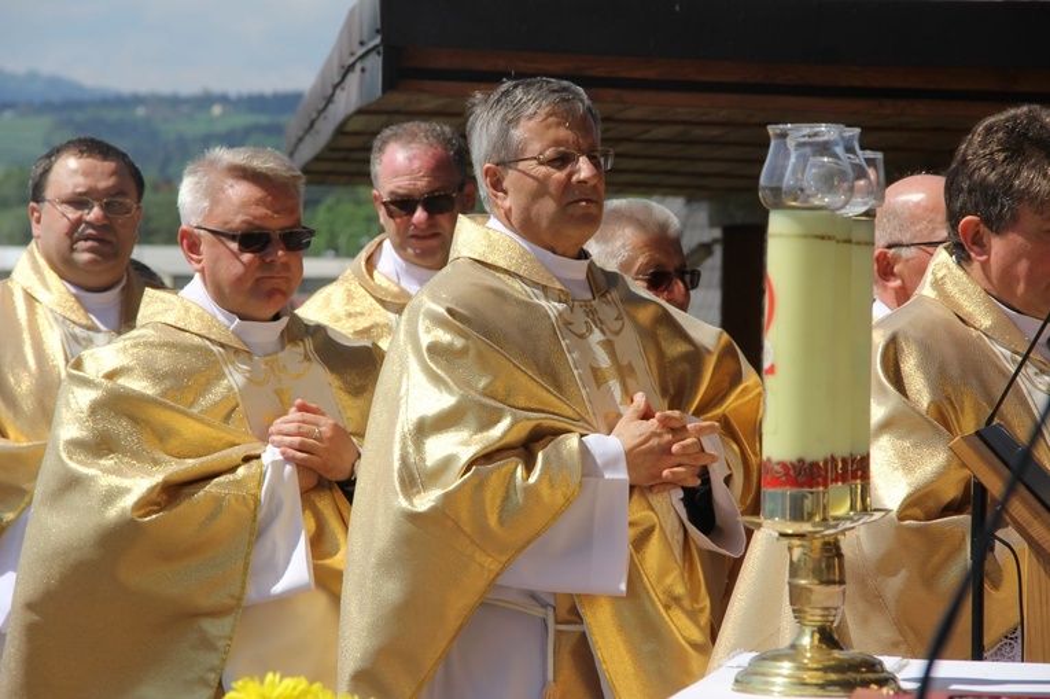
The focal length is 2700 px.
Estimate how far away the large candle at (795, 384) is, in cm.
332.4
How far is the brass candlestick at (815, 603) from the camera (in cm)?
335.0
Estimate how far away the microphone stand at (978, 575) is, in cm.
449.6
